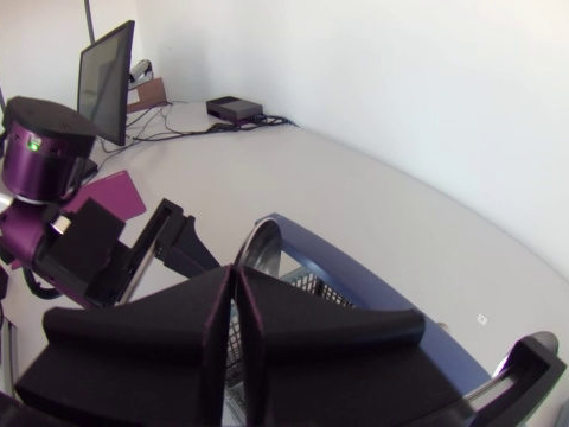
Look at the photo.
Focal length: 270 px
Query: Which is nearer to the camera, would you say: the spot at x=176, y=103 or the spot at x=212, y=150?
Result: spot at x=212, y=150
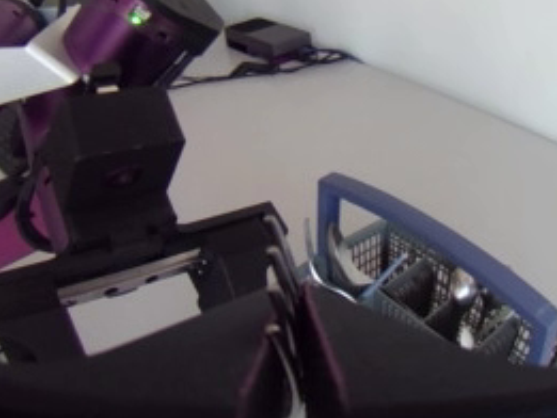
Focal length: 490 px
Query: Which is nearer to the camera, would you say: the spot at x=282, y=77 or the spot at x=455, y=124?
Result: spot at x=455, y=124
